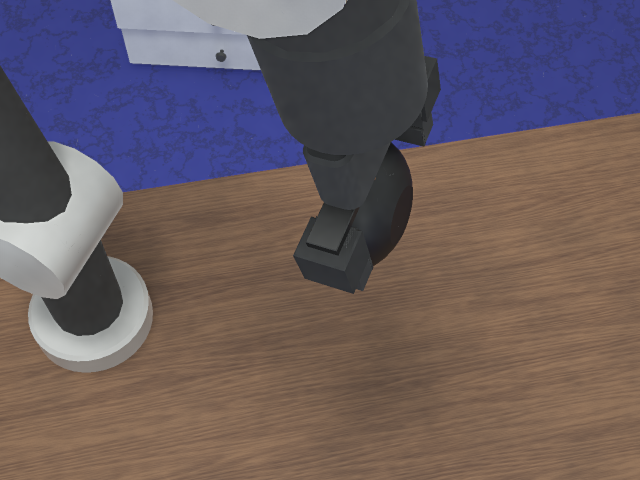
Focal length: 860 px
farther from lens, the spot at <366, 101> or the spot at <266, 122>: the spot at <266, 122>
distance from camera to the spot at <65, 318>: 79.9 centimetres
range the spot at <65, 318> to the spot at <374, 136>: 50.4 centimetres
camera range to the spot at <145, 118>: 218.0 centimetres
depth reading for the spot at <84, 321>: 80.4 centimetres
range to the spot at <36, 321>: 83.6 centimetres
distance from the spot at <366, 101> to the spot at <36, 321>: 57.6 centimetres
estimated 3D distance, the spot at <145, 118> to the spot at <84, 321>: 144.7 centimetres
